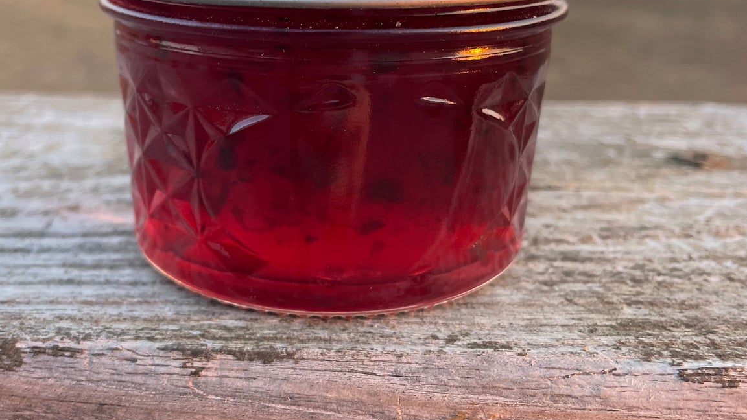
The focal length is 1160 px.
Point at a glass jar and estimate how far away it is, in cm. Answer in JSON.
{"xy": [332, 77], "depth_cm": 16.7}
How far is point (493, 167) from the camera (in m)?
0.184
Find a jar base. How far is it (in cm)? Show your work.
Location: (327, 313)
Opposite edges: (140, 253), (496, 279)
Span in pixels = √((496 - 140)² + (279 - 253)²) = 357 px
Real span ≈ 5.8 cm
Depth = focal length × real span / span in pixels = 1160 × 5.8 / 357 = 18.8 cm
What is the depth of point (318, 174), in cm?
16.9
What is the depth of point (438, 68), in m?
0.171
